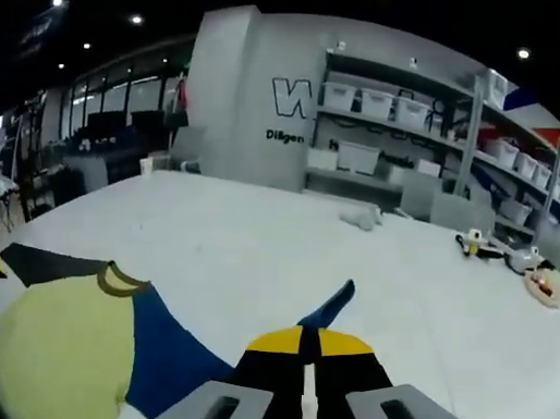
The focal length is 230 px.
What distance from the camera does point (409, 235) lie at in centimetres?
72.9

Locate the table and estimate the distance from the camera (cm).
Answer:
(303, 245), 58.2 cm

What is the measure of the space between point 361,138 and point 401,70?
37.96 inches

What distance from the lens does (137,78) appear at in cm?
331.1

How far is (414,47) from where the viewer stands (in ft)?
6.19

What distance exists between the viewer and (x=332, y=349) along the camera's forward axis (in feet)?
0.27

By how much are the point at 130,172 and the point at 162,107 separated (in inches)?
73.12

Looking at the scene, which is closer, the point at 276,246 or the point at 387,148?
the point at 276,246

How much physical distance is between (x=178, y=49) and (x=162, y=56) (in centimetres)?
35.6

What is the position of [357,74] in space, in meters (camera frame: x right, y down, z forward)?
(0.800, -1.496, 2.110)

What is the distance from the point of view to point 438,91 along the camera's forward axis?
175.1cm

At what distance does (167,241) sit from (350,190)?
7.503 feet

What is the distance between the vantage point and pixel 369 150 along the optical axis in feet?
6.84

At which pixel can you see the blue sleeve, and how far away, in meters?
[168, 354], 0.237 meters

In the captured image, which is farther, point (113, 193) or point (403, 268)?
point (113, 193)

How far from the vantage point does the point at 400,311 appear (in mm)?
368

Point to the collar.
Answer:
(119, 281)

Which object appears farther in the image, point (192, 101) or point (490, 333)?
point (192, 101)

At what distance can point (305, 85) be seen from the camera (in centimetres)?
237.6

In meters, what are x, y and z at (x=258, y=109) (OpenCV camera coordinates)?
(-0.274, -1.193, 2.570)
